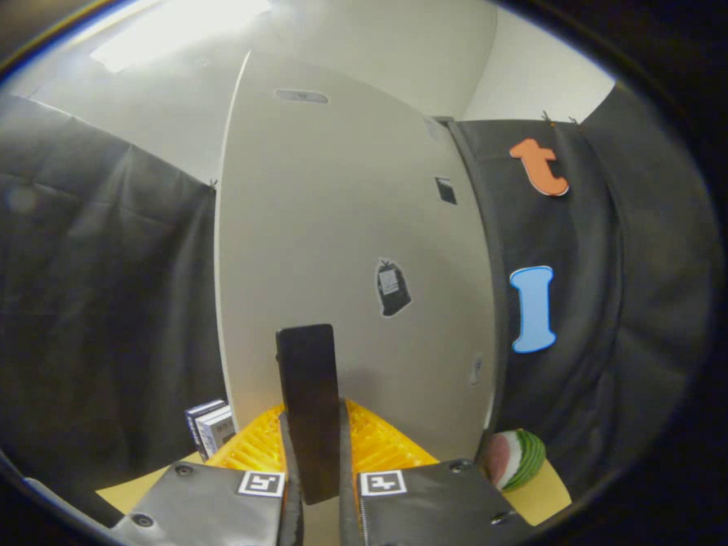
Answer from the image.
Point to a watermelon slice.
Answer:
(x=514, y=458)
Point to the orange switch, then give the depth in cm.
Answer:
Not in view.
